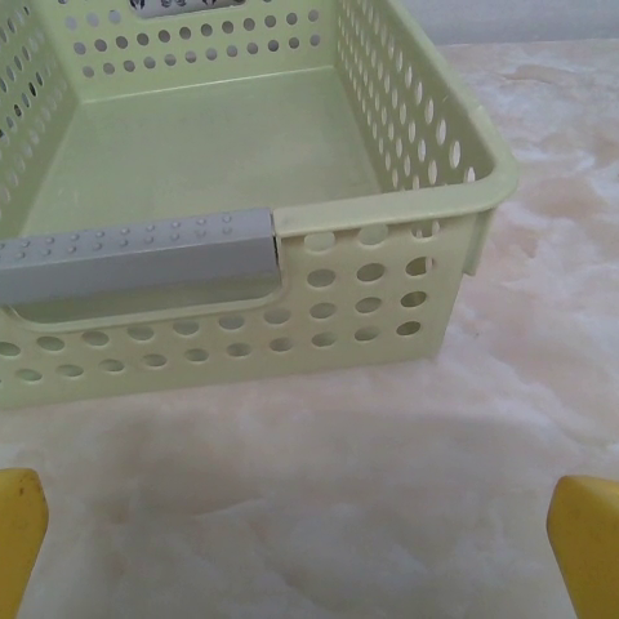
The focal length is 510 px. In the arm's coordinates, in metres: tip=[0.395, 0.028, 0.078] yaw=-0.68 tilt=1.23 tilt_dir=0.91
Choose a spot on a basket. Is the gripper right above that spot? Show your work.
Basket: at (253, 190)
Going straight down, the gripper lands at: (308, 601)
Gap right in the picture ~ -0.027 m
Gap up in the picture ~ 0.198 m
Picture right, in the arm's axes = (cos(yaw), sin(yaw)) = (cos(-0.68), sin(-0.68)) = (0.778, -0.629)
Picture up, in the arm's axes = (-sin(yaw), cos(yaw)) = (0.629, 0.778)
Move = gap right * picture right + gap up * picture up = -0.027 * (0.778, -0.629) + 0.198 * (0.629, 0.778) = (0.104, 0.171) m
Goal = tip + move = (0.395, 0.028) + (0.104, 0.171) = (0.499, 0.199) m
Length of the move = sqrt(0.104**2 + 0.171**2) = 0.200 m
Lined up (within 0.02 m)? 0.200 >= 0.02, so no
